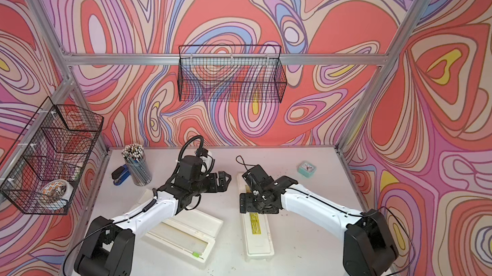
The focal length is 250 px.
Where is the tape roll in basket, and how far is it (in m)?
(57, 188), 0.743 m
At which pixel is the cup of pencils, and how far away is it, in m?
(134, 154), 0.953 m
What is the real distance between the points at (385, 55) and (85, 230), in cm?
130.8
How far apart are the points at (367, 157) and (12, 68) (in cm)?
130.1
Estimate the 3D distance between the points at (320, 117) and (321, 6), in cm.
46.2
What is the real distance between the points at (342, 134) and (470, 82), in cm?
58.5
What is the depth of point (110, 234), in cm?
50.4
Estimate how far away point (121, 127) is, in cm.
116.0
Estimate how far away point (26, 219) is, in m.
0.753
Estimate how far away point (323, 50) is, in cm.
91.9
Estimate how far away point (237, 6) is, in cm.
81.2
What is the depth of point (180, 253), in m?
0.818
